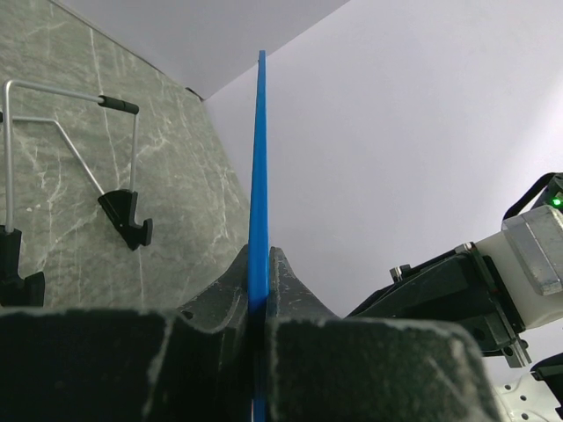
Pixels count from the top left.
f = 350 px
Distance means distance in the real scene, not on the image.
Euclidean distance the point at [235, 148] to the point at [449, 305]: 71.9cm
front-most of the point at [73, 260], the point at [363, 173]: the point at [73, 260]
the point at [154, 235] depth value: 44.4cm
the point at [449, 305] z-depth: 22.9cm
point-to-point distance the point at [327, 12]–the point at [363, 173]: 39.1cm
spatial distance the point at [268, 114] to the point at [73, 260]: 62.4cm
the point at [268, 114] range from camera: 84.9cm
